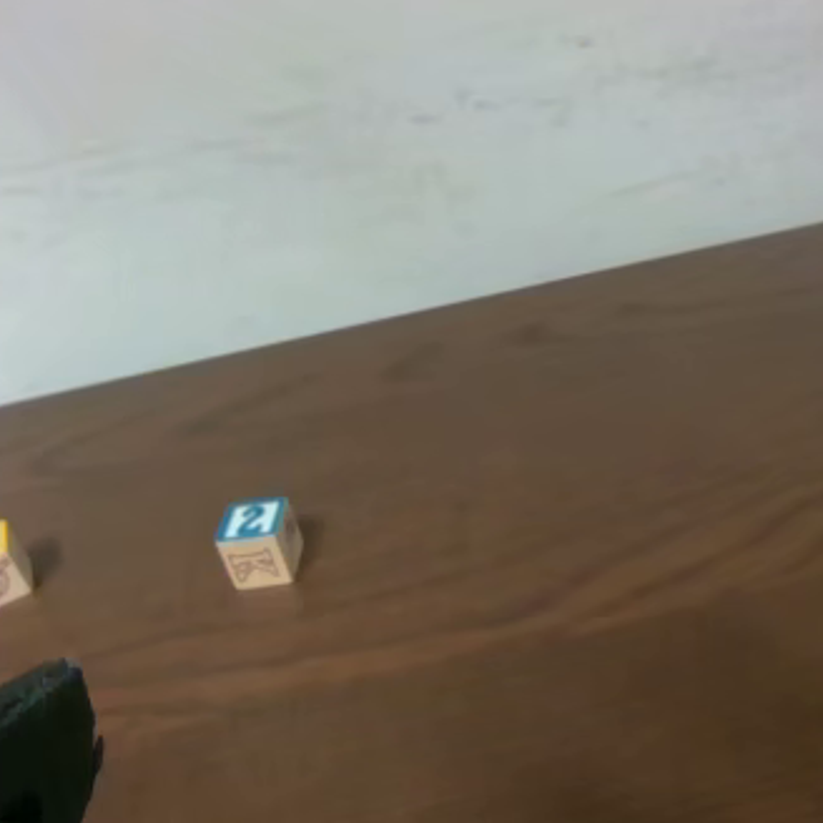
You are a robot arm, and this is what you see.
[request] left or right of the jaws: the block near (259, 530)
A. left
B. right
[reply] A
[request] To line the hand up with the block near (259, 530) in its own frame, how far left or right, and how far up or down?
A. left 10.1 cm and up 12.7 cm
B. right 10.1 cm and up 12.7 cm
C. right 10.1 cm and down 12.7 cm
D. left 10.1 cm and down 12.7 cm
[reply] D
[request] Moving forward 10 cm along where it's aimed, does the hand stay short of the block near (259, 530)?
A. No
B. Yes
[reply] B
